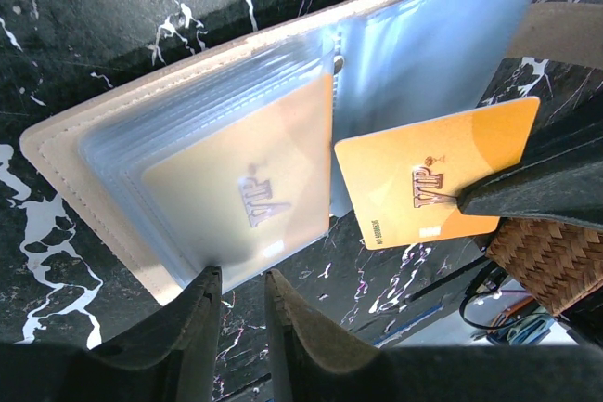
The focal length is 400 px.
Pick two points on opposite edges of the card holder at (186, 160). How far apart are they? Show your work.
Real span ~ 14.7 cm
Opposite edges: (89, 226), (508, 40)
Apparent span = sqrt((508 - 89)**2 + (226 - 40)**2) = 458 px
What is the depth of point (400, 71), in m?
0.123
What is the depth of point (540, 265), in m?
0.322
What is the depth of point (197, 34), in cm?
9.7
